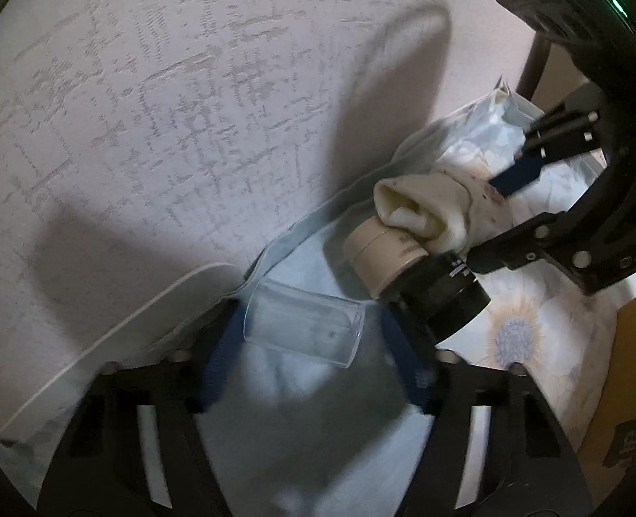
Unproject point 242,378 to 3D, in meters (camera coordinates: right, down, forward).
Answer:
(-0.035, 0.056, 0.108)

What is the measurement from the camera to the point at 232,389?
4.13 inches

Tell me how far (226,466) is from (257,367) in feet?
0.180

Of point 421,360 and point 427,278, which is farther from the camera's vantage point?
point 427,278

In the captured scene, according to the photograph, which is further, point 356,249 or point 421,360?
point 356,249

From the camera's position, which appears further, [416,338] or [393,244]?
[393,244]

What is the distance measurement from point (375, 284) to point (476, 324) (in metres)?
0.066

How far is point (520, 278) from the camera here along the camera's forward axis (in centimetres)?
13.1

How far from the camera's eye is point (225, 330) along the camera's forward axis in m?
0.091

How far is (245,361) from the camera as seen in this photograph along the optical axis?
0.111 m

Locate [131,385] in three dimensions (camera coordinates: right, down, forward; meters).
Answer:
(-0.063, 0.043, 0.063)

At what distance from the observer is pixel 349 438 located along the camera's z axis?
0.312 feet

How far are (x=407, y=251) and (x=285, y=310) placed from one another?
62mm

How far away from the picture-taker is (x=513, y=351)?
10.9cm

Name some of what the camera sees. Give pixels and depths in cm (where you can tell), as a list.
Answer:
- cream sock (432,209)
- clear plastic cup (304,325)
- beige cylindrical container (377,256): 11.3 cm

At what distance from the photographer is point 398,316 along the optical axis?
10.0cm

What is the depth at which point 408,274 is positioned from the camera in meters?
0.109

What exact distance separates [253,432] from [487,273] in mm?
151
